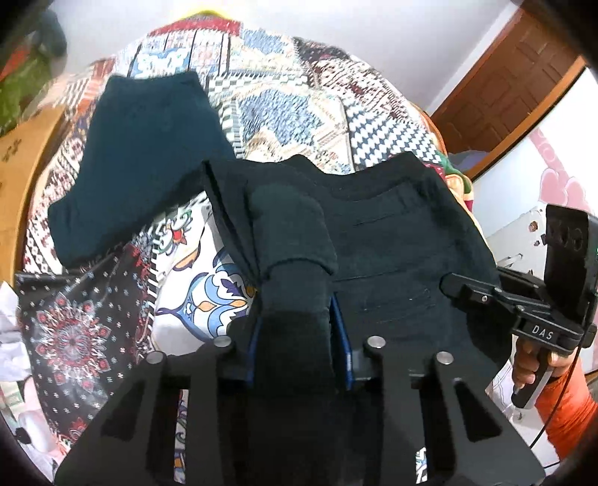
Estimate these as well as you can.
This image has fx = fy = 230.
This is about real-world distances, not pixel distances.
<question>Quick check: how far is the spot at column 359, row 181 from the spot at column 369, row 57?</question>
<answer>About 170.0 cm</answer>
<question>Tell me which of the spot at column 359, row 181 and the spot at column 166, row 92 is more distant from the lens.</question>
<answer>The spot at column 166, row 92</answer>
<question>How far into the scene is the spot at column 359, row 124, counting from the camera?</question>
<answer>About 33.1 cm</answer>
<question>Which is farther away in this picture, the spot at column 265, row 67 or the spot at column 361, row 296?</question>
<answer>The spot at column 265, row 67</answer>
